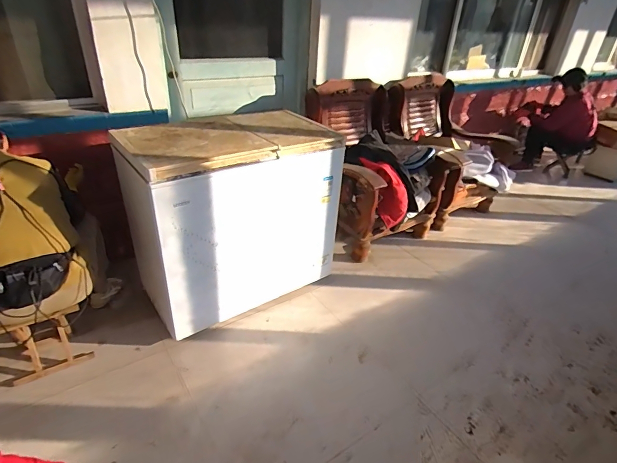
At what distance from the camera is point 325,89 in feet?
7.527

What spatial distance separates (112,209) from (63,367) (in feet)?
2.581

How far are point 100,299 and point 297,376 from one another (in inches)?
38.43

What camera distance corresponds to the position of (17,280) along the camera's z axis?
1261 mm

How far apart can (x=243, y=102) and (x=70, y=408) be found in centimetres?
176.8

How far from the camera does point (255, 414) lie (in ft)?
4.729

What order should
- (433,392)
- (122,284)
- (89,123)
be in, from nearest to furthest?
(433,392) → (89,123) → (122,284)

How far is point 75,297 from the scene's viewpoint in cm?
141.4

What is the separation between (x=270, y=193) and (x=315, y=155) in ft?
0.870

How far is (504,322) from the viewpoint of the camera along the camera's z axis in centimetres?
190.3

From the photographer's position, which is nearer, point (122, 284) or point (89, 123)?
point (89, 123)

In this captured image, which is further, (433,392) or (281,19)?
(281,19)

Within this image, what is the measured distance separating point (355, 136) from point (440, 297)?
4.053 ft

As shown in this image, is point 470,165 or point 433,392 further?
point 470,165

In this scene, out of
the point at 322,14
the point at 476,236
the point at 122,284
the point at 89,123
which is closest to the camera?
the point at 89,123

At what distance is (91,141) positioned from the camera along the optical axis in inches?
69.54

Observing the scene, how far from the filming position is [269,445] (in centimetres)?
135.1

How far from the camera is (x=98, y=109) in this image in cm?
179.4

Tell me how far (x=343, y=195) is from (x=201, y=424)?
1340 millimetres

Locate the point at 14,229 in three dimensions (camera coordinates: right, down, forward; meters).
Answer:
(-0.979, -0.008, 1.267)

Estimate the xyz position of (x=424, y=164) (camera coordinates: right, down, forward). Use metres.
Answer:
(0.702, -0.404, 2.284)

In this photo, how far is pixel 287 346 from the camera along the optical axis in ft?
5.660

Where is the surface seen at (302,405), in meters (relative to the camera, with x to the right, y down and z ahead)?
(-0.022, 0.682, 1.485)
